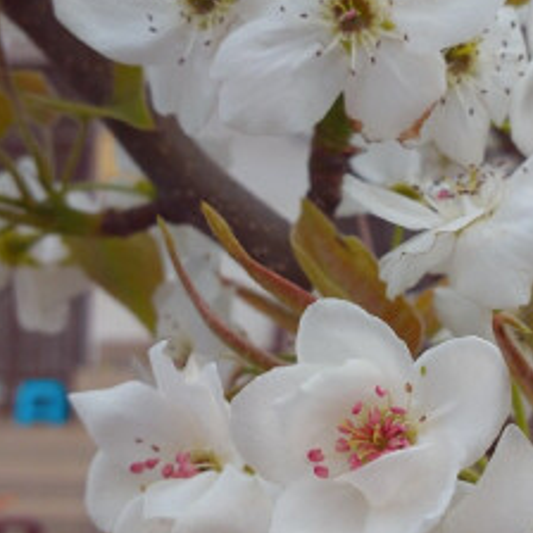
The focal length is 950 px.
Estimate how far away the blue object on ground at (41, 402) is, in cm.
500.8
